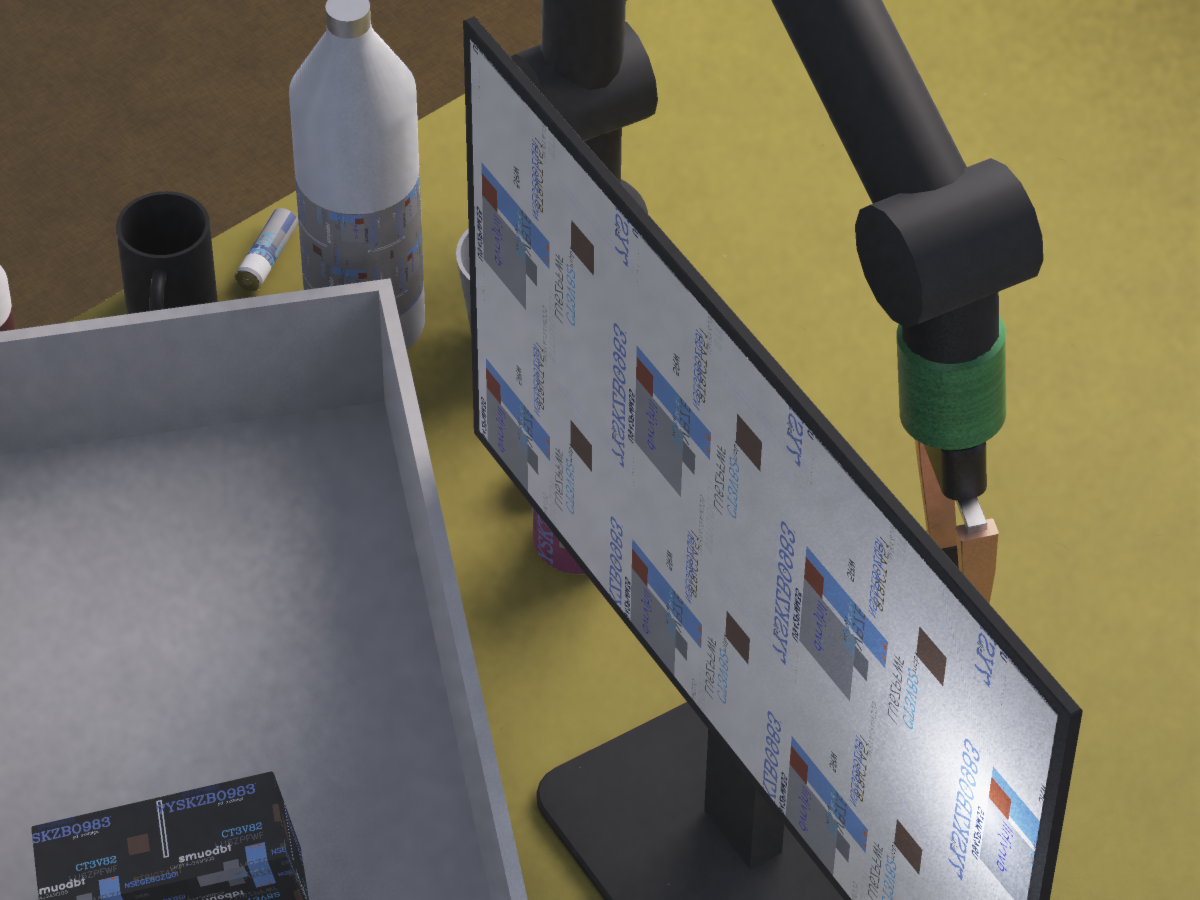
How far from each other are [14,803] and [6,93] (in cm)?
169.4

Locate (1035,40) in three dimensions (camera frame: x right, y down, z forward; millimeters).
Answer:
(345, -325, 2987)

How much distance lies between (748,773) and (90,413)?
0.600 metres

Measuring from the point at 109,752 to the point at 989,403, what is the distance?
2.157ft

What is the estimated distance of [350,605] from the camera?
8.543 feet

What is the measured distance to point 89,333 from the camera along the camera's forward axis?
2.614 metres

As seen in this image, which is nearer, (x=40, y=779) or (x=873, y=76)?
(x=873, y=76)

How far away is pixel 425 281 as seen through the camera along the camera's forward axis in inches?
110.61

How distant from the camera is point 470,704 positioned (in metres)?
2.403

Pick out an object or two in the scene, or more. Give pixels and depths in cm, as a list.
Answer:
- bottle (358,164): 260.1 cm
- battery (266,249): 280.2 cm

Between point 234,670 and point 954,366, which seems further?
point 234,670

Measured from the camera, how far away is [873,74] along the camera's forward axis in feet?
7.256

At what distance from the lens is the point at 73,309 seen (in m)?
3.844

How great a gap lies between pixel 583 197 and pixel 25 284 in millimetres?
1754

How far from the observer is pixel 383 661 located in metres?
2.572

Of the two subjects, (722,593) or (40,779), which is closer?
(722,593)

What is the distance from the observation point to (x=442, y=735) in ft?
8.306

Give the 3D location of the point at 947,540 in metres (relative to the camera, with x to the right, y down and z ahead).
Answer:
(0.225, 0.059, 2.437)
